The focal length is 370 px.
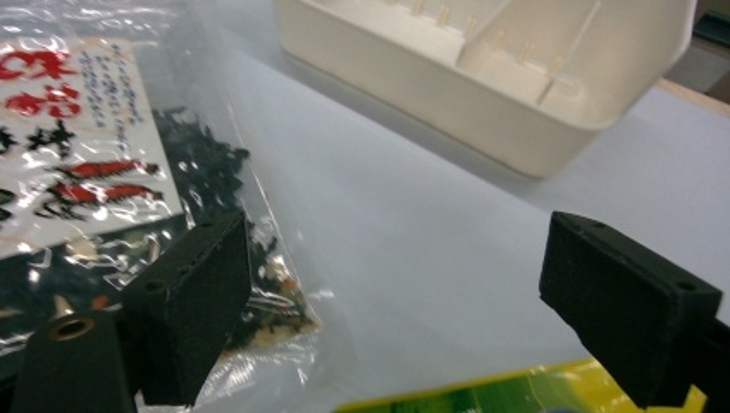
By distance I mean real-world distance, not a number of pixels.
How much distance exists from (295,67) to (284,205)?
117mm

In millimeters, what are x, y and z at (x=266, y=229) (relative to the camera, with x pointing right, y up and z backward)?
(-47, -11, -180)

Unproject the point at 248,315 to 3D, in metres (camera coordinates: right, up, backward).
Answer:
(-0.048, -0.045, -0.155)

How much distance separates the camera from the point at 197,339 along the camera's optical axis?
6.8cm

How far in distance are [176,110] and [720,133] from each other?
0.395 meters

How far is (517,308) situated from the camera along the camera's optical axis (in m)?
0.175

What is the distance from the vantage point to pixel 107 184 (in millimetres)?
179

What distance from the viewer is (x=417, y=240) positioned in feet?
0.622

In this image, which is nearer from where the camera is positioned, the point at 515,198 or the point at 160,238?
the point at 160,238

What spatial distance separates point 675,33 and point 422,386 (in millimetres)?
201

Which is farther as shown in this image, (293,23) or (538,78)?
(538,78)

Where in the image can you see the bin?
[482,78]

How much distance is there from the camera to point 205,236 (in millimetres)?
82

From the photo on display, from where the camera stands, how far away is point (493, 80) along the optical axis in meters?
0.281

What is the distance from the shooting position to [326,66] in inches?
9.80

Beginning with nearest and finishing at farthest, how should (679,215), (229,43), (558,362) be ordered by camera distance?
(558,362)
(679,215)
(229,43)

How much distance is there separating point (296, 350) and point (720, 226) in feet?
0.863

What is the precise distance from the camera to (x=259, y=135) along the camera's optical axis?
8.52 inches
